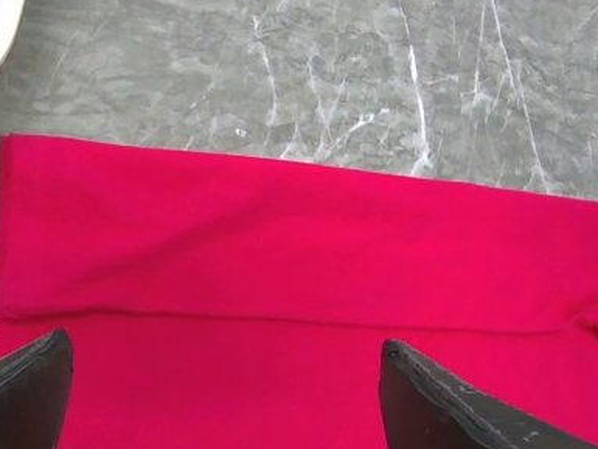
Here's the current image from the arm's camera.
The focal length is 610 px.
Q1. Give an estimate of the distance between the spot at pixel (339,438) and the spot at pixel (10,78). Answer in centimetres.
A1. around 29.2 centimetres

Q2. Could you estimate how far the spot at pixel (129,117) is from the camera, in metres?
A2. around 0.378 metres

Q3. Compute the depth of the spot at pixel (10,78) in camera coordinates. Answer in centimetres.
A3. around 35.3 centimetres

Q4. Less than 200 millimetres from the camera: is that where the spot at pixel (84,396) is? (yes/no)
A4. no

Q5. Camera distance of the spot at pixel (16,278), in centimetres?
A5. around 31.1 centimetres

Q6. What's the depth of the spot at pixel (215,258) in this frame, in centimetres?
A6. around 36.4 centimetres

